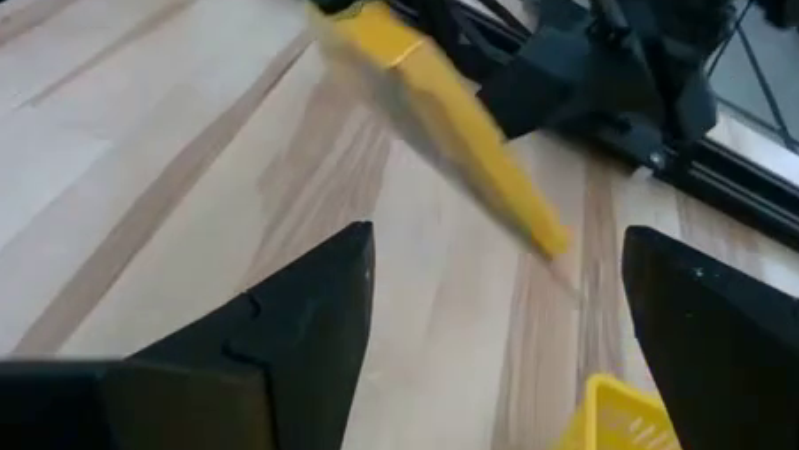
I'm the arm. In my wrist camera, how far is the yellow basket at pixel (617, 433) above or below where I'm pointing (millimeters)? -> 150 millimetres down
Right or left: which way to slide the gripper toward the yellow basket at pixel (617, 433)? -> right
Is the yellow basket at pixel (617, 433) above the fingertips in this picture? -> no
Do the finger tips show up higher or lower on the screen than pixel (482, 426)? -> higher
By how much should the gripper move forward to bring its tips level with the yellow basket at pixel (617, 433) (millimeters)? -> 96 millimetres
